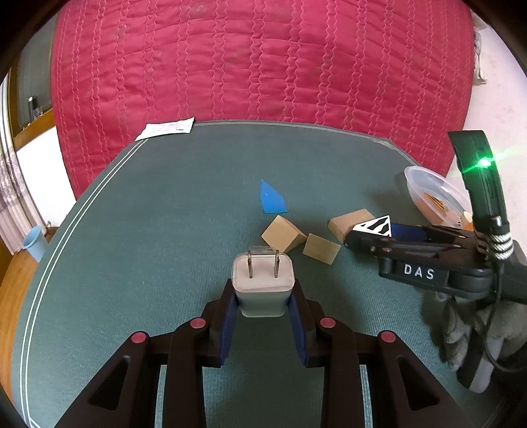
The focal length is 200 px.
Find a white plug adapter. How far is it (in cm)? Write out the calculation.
Position in the image: (262, 282)
Edge pixels: (232, 281), (294, 281)
Apparent size = 294 − 232 = 62 px
Physical size ≈ 3.1 cm
Depth = focal length × physical size ÷ apparent size = 200 × 3.1 ÷ 62 = 10.0 cm
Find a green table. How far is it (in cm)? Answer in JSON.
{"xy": [148, 214], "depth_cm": 21.2}
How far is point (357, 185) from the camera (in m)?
0.291
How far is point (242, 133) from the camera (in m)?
0.419
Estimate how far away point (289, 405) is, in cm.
9.4
